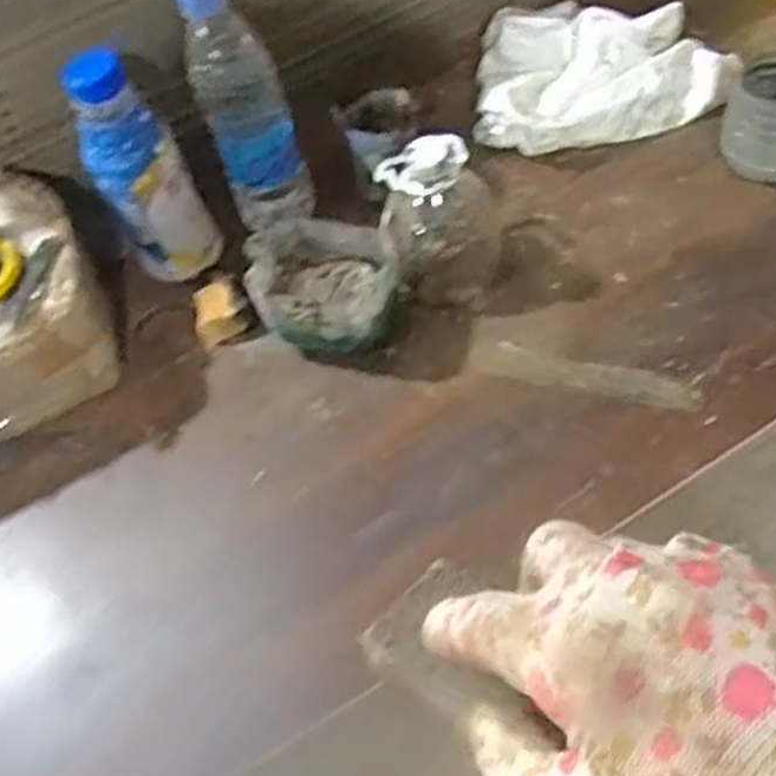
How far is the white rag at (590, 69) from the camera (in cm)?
74.7
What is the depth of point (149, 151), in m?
0.63
